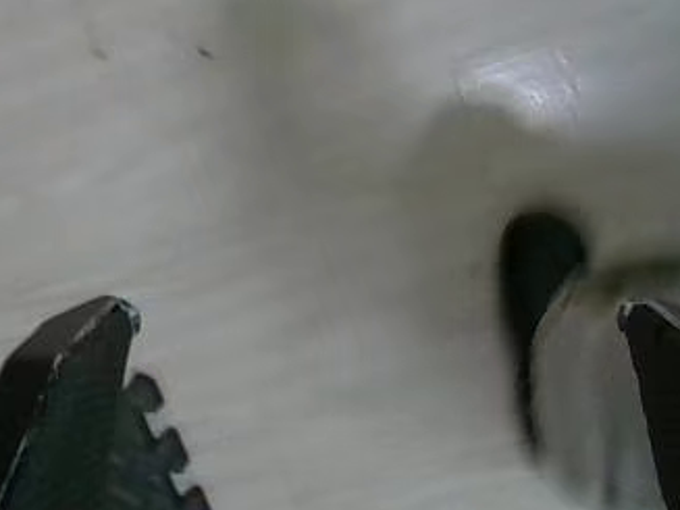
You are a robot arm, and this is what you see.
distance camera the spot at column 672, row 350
10.4cm
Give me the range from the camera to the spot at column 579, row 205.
57.8cm
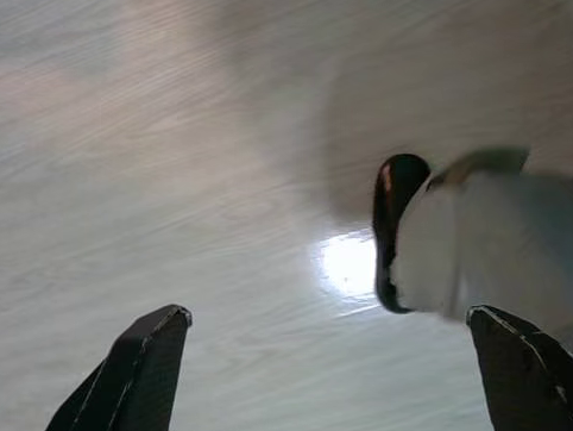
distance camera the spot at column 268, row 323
63.6cm
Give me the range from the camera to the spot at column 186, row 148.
60.2cm
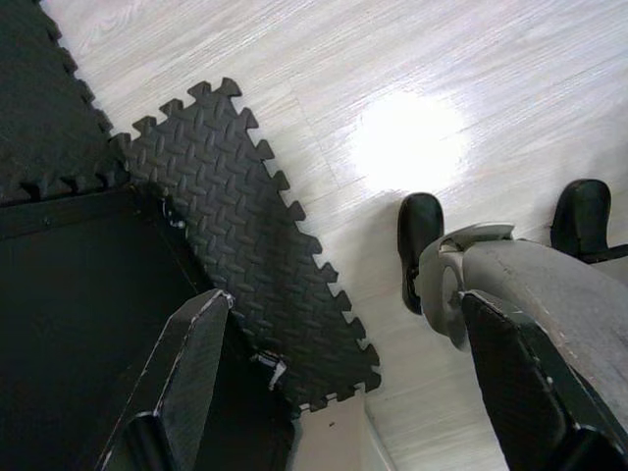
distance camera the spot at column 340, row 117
60.7cm
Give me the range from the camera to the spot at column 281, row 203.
63.5cm
